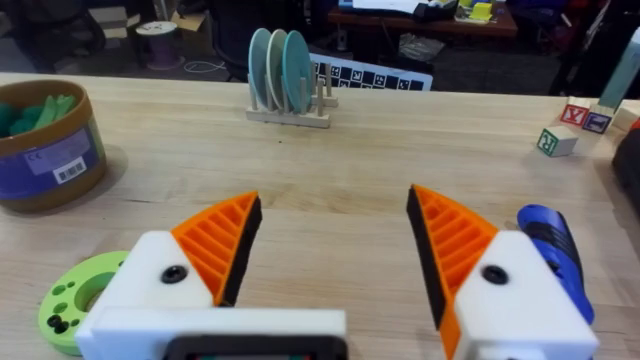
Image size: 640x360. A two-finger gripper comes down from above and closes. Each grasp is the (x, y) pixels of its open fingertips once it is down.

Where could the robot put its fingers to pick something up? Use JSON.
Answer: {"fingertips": [[528, 147], [580, 144]]}

